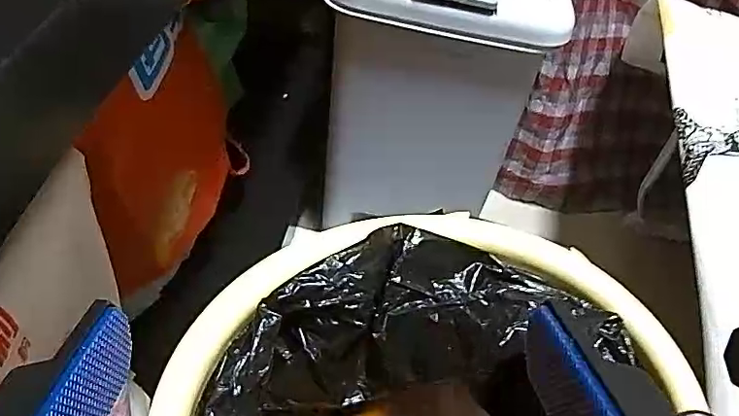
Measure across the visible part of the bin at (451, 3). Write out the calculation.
Physical size ≈ 16.6 cm
Opposite edges: (334, 57), (543, 57)
Size in the image = 543 − 334 = 209 px
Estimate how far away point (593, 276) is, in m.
0.309
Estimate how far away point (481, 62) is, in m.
0.451
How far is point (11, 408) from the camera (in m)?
0.075
